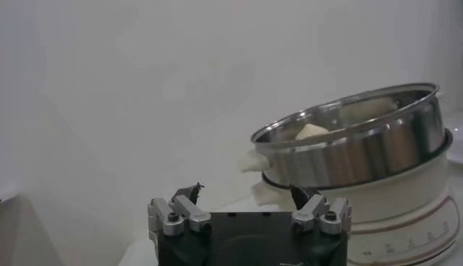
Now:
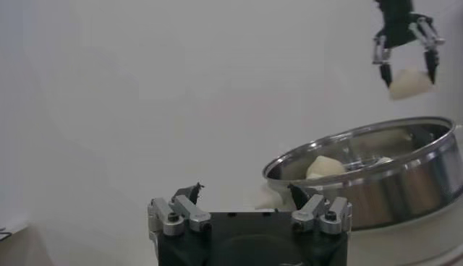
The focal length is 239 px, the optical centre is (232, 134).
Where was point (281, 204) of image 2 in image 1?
[268, 167]
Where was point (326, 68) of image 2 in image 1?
[319, 39]
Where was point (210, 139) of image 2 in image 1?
[201, 111]
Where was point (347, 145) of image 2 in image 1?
[336, 115]
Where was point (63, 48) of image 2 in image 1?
[43, 11]
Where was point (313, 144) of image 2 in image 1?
[302, 114]
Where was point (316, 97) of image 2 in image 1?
[308, 70]
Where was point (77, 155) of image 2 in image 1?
[65, 125]
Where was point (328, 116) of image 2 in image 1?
[318, 89]
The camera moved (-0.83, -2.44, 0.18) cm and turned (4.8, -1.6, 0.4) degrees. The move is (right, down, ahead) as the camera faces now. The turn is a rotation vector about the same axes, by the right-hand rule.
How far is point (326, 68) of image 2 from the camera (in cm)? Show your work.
In image 1: (319, 39)
Lens distortion: small
Corrected for the turn = (319, 39) rotated by (-4.8, 1.6, -0.4) degrees = (323, 60)
Disparity in y = 60 - 68 = -8 px, too small to triangulate
Estimated depth: about 71.6 cm
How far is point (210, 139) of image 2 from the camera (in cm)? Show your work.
In image 1: (201, 111)
Lens distortion: small
Corrected for the turn = (201, 111) rotated by (-4.8, 1.6, -0.4) degrees = (208, 131)
Disparity in y = 131 - 139 = -8 px, too small to triangulate
Estimated depth: about 69.0 cm
